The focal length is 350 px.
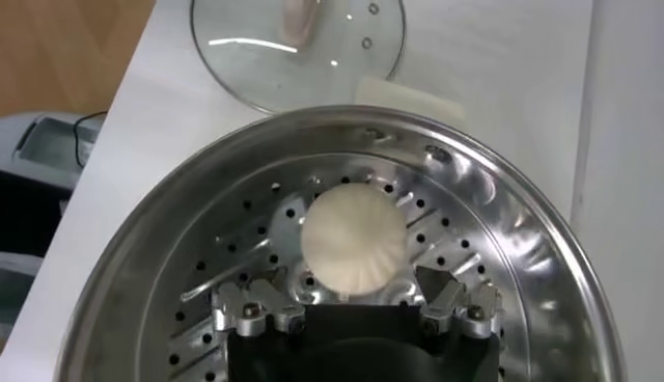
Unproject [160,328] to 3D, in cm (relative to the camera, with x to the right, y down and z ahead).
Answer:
(-11.8, 9.0, 23.0)

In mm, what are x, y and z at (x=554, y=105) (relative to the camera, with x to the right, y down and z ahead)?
(312, -128, 488)

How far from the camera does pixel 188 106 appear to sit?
0.423 metres

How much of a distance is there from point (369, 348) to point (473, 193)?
5.93 inches

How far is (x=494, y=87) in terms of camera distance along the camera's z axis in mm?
481

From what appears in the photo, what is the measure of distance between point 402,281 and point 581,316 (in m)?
0.111

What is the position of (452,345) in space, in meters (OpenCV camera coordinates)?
(0.047, 0.060, 0.136)

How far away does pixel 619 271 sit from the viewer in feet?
1.455

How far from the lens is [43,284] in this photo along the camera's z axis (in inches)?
14.36

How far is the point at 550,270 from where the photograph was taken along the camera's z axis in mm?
214

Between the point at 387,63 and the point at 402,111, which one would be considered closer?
the point at 402,111

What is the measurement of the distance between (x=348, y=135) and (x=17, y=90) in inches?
52.82

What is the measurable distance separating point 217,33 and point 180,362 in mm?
388

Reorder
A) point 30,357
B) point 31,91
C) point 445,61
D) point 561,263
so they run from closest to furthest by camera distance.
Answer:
point 561,263
point 30,357
point 445,61
point 31,91

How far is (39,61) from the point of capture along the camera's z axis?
3.605 feet

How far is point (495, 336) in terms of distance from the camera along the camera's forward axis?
142mm

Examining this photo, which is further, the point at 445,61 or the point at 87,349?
the point at 445,61

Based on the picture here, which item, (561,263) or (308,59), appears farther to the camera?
(308,59)

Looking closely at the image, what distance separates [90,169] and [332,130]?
330mm

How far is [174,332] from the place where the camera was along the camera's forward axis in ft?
0.762

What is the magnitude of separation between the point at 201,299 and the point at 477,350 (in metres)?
0.183

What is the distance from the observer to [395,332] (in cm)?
14.4

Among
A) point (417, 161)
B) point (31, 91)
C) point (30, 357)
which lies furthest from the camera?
point (31, 91)
